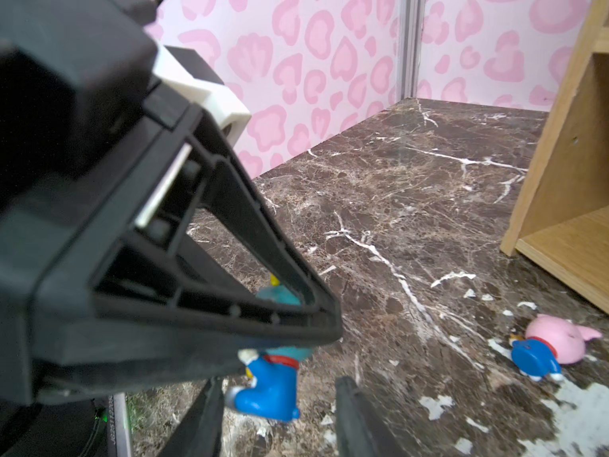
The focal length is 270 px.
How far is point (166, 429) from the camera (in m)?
0.22
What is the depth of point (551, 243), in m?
0.23
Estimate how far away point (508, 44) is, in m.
0.48
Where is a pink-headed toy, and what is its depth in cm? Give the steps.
Pixel: (555, 341)
Endpoints: (525, 374), (571, 323)
Apparent size = √((571 - 525)² + (374 - 323)²) = 69 px
Actual size ≈ 4.4 cm
Distance from the camera = focal length × actual size / apparent size = 270 × 4.4 / 69 = 17.2 cm
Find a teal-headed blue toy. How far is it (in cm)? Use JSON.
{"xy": [268, 401], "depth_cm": 8.3}
